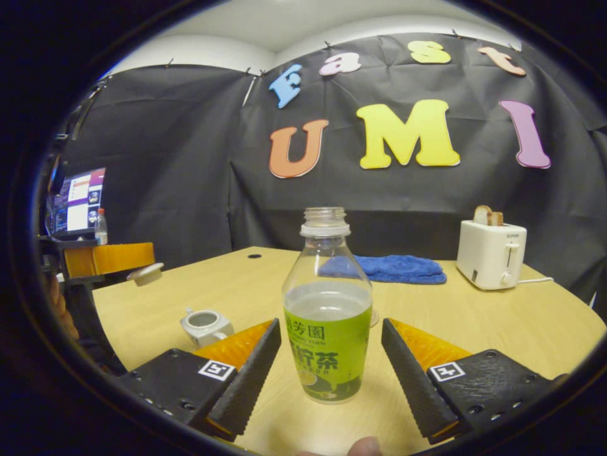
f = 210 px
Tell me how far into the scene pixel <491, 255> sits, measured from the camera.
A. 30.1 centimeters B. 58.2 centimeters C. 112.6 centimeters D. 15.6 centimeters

A

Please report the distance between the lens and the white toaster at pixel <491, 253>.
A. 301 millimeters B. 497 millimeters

A

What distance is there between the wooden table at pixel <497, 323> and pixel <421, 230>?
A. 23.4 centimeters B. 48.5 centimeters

B

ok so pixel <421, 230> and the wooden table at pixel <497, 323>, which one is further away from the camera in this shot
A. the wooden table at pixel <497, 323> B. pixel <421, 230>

B

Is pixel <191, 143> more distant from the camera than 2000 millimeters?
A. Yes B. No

B

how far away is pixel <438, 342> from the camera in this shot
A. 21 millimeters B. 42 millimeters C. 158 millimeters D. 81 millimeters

D

